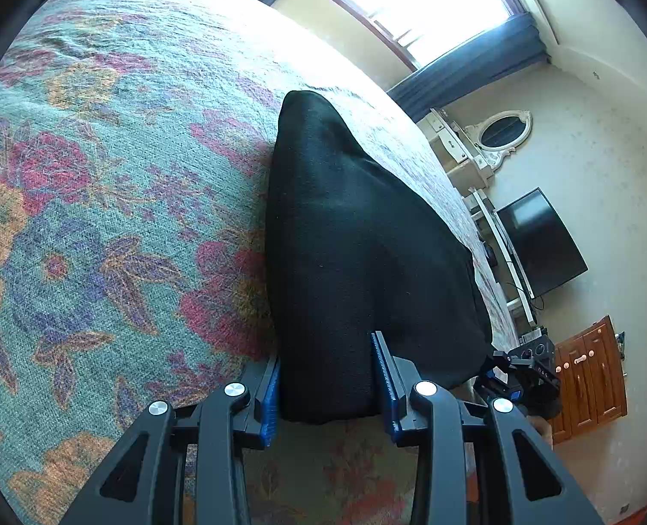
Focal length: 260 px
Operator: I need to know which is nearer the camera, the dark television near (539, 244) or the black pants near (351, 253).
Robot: the black pants
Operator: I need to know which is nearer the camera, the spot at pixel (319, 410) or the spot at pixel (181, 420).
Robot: the spot at pixel (181, 420)
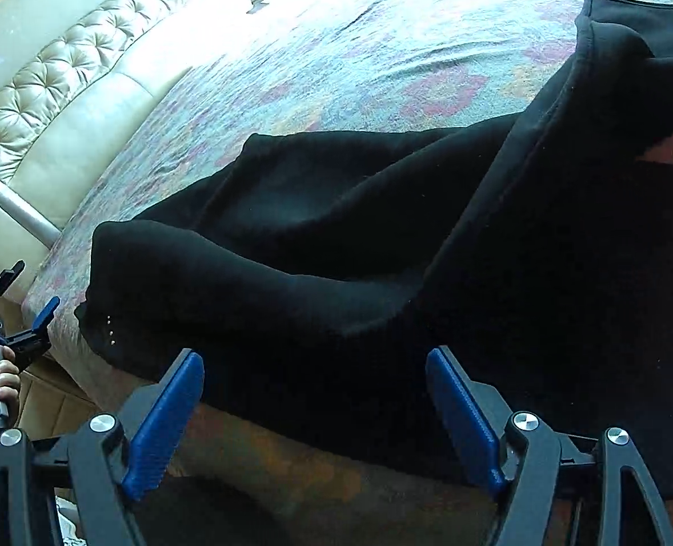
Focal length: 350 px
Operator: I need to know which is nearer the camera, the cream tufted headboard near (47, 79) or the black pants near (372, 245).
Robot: the black pants
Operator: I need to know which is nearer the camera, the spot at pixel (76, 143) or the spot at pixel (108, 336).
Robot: the spot at pixel (108, 336)
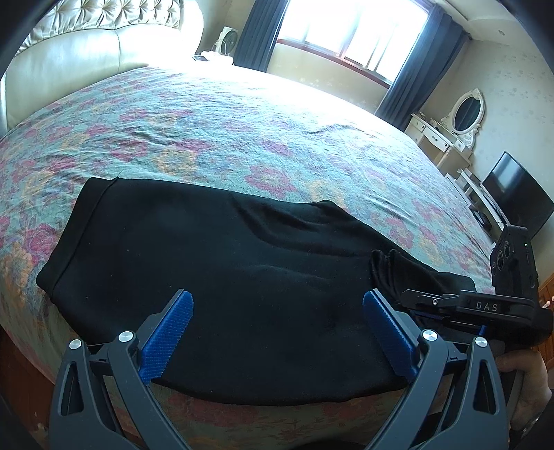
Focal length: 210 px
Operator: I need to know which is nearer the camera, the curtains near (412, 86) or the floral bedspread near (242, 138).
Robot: the floral bedspread
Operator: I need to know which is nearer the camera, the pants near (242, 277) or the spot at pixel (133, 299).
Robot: the spot at pixel (133, 299)
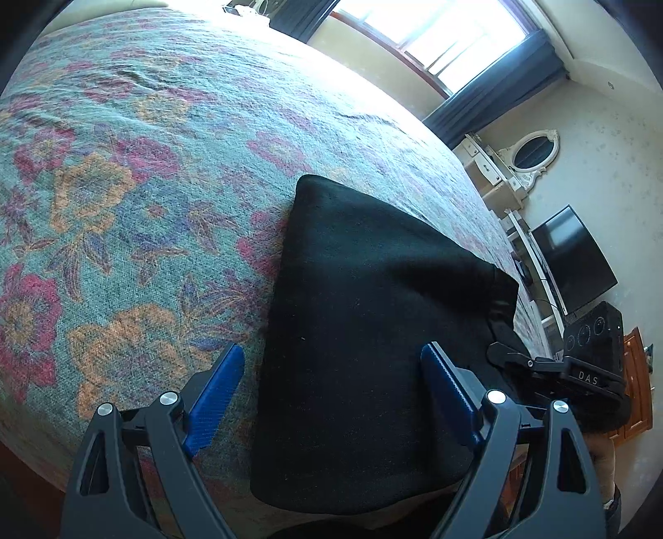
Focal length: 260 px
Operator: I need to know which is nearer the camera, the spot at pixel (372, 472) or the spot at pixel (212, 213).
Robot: the spot at pixel (372, 472)
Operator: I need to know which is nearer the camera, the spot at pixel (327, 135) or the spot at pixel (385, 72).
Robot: the spot at pixel (327, 135)
